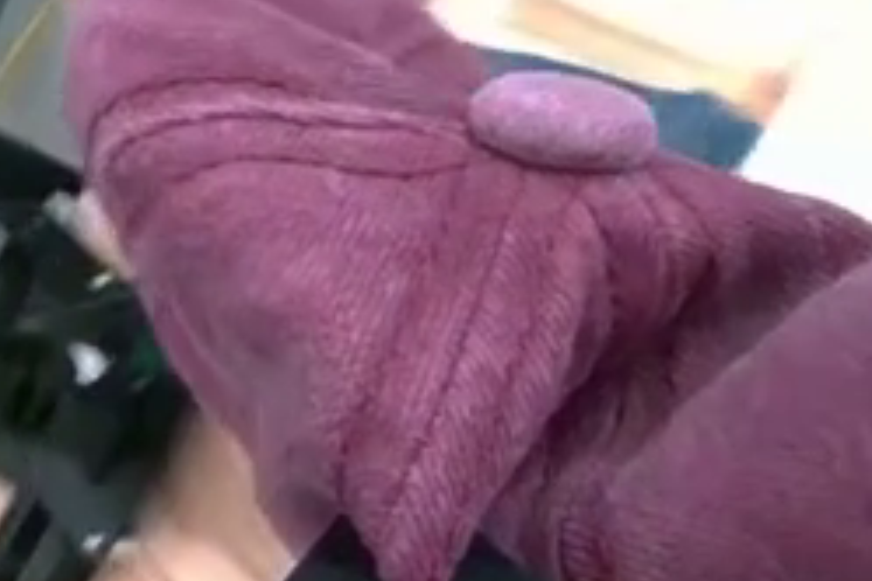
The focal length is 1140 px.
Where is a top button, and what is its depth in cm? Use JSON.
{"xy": [565, 120], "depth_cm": 12.5}
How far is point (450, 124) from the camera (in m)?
0.129
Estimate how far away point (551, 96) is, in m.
0.127
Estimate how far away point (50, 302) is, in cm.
62.7
